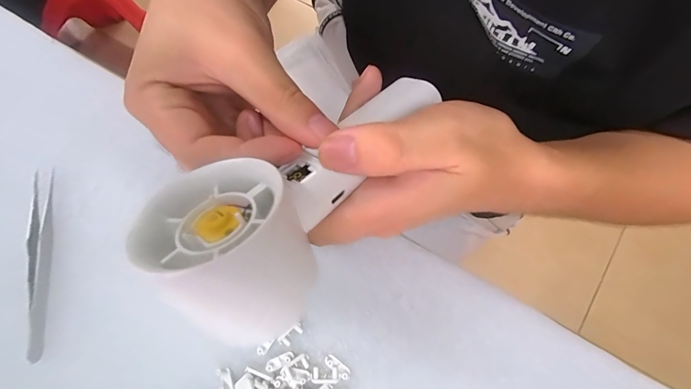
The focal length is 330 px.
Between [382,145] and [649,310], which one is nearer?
[382,145]

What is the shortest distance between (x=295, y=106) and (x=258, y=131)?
4.1 cm

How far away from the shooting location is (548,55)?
0.756 ft

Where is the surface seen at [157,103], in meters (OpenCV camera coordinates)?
(-0.081, -0.039, 0.144)

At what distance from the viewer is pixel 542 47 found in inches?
8.97

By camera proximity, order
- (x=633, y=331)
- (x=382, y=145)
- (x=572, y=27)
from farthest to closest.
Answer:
(x=633, y=331), (x=572, y=27), (x=382, y=145)

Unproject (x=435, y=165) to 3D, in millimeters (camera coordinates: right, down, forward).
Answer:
(38, -12, 139)

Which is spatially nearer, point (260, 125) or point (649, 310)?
point (260, 125)

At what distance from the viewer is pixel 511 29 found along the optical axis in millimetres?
229

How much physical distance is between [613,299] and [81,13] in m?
1.670

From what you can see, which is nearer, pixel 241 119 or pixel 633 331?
pixel 241 119

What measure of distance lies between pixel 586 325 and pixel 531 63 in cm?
92.2

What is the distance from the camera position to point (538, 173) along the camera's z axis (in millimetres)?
168

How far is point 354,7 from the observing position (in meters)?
0.338

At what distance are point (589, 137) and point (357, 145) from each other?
226mm

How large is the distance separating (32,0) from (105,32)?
1.522ft

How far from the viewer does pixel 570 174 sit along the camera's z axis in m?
0.175

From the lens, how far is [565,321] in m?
0.904

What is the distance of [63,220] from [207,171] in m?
0.174

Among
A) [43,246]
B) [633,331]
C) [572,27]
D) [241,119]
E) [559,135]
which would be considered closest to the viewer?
[241,119]

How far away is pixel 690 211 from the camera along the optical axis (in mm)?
233

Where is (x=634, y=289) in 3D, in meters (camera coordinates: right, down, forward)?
(0.784, 0.257, 0.899)
